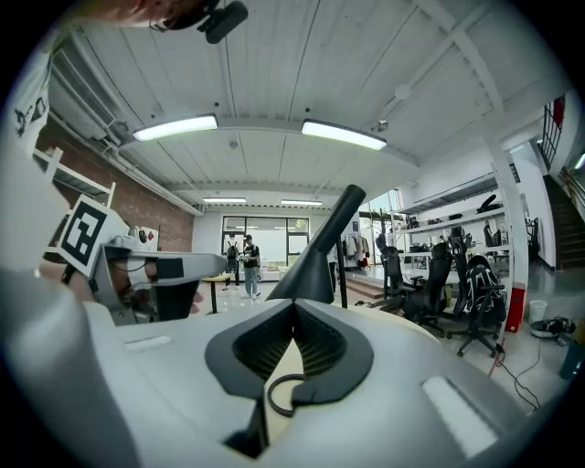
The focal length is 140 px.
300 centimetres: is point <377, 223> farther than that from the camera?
Yes.
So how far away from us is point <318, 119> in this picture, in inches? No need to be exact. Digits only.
53
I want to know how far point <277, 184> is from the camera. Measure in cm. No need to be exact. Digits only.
296
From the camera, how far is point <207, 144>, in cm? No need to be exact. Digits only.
162
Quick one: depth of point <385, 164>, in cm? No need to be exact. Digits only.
209
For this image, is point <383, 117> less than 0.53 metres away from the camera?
No.
